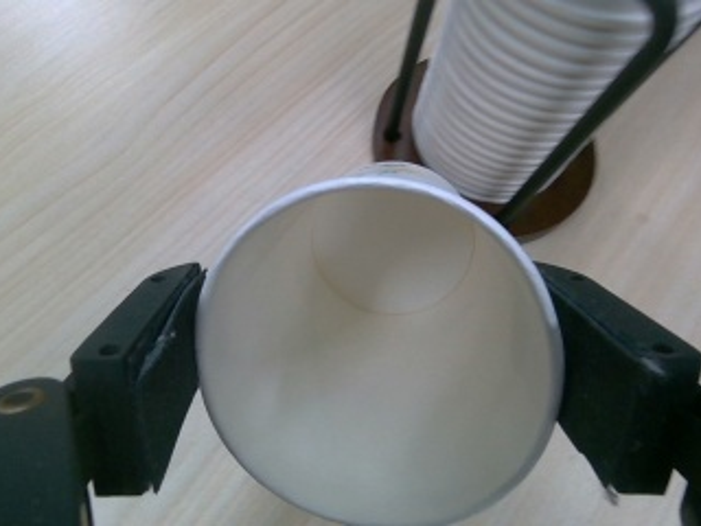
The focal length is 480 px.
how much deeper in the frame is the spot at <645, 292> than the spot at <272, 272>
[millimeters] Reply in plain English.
The spot at <645, 292> is farther by 113 millimeters.
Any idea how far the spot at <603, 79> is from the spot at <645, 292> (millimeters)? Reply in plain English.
roughly 119 millimeters
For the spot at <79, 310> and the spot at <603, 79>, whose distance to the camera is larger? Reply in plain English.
That's the spot at <79, 310>.
